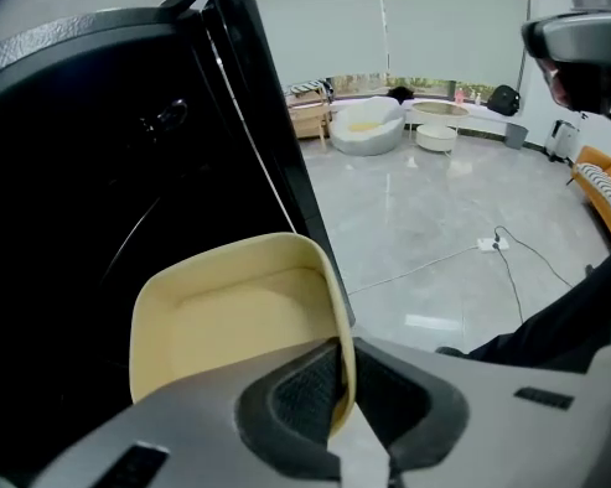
- pixel (351, 99) further from lens than pixel (381, 120)
a: No
b: Yes
- b: Yes
- Depth estimate for pixel (483, 211), please.
a: 1.50m
b: 2.23m
c: 0.68m
d: 1.01m
- d: 1.01m
- Tell me which of pixel (335, 193) and pixel (429, 255) sits nearer to the lens.
a: pixel (429, 255)
b: pixel (335, 193)
- a: pixel (429, 255)
- How far from the camera would you say pixel (470, 212) is?
a: 0.44m
b: 0.29m
c: 1.05m
d: 0.68m
- c: 1.05m
- Camera distance of pixel (316, 83)?
a: 3.05m
b: 4.71m
c: 1.98m
- c: 1.98m
